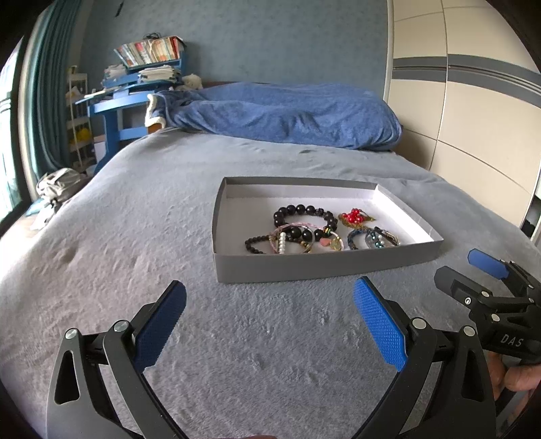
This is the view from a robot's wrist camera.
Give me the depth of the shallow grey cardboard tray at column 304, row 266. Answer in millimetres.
183 millimetres

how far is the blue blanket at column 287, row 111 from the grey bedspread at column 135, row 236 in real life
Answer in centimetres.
96.5 centimetres

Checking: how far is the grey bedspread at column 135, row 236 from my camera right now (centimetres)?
22.9 centimetres

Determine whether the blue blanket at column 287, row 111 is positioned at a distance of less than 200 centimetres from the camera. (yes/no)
yes

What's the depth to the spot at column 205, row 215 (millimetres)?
287 millimetres

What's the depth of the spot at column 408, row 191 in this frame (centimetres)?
47.8 centimetres

